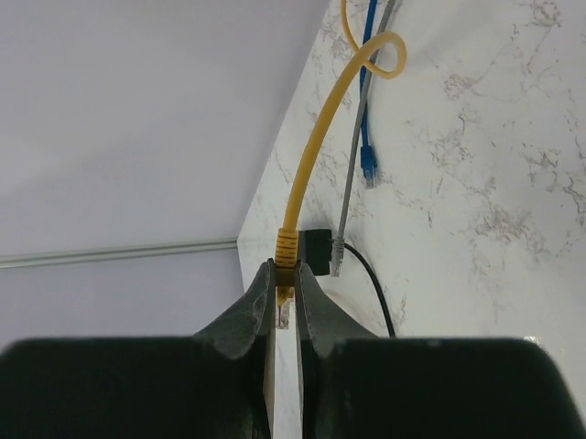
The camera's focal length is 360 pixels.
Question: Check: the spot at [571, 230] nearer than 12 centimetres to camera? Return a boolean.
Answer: False

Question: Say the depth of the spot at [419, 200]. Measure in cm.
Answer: Approximately 29.5 centimetres.

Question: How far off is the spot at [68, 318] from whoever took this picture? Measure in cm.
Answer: Approximately 91.3 centimetres.

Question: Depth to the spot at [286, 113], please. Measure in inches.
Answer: Approximately 23.1 inches.

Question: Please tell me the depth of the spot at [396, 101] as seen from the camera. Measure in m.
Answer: Approximately 0.315 metres.

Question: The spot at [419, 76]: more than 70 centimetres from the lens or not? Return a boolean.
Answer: False

